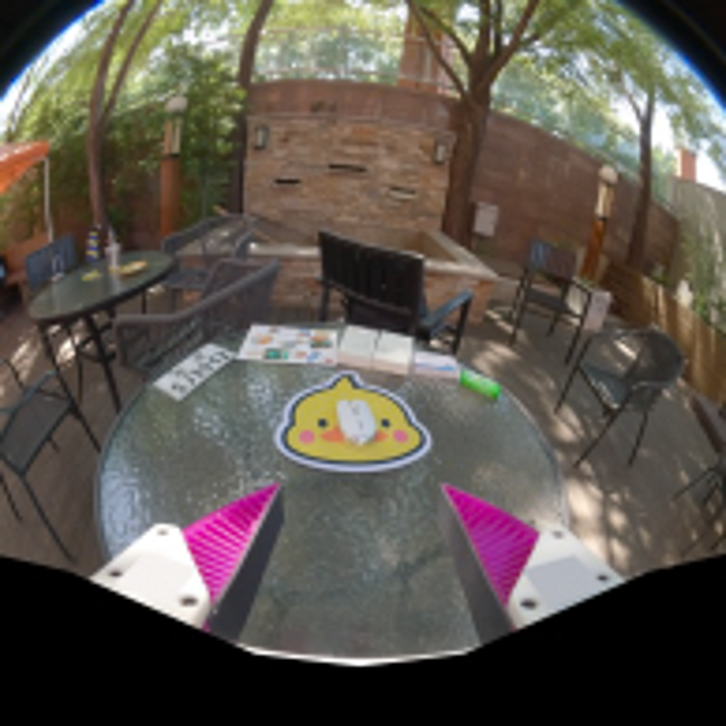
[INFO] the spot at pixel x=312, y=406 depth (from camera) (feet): 2
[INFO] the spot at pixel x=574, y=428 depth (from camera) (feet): 6
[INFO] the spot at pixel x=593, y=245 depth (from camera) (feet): 10
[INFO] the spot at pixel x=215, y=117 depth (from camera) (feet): 8
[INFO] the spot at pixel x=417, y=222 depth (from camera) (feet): 13
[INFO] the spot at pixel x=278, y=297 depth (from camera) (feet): 8
